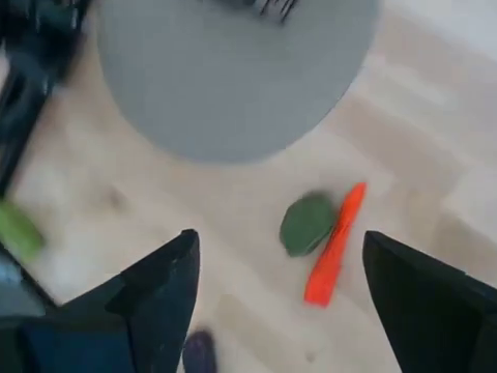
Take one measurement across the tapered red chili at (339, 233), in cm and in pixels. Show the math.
Real span ≈ 13.7 cm
Endpoints: (314, 303), (358, 183)
Span in pixels = √((358 - 314)² + (303 - 183)²) = 128 px
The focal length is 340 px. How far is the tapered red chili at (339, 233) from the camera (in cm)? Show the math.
Distance from the camera = focal length × real span / span in pixels = 340 × 13.7 / 128 = 36.4 cm
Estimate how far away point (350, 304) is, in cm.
36.9
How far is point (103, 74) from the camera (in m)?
0.487
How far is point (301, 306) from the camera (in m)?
0.391
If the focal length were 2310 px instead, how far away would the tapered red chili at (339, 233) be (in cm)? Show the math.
Distance from the camera = focal length × real span / span in pixels = 2310 × 13.7 / 128 = 247.2 cm
